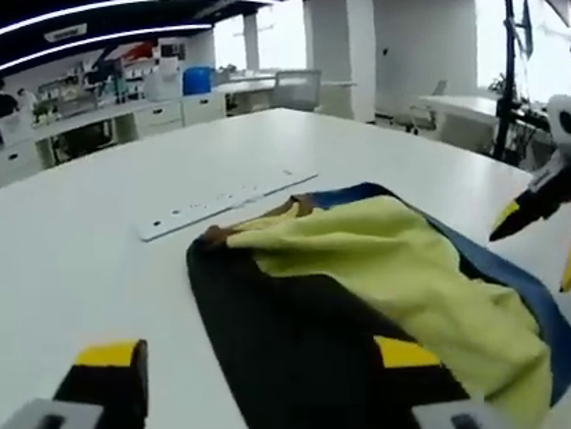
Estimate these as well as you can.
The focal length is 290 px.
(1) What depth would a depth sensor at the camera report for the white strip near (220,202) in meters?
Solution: about 0.40 m
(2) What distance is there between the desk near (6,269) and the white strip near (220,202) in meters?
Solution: about 0.33 m
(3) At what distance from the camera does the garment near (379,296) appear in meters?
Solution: about 0.20 m
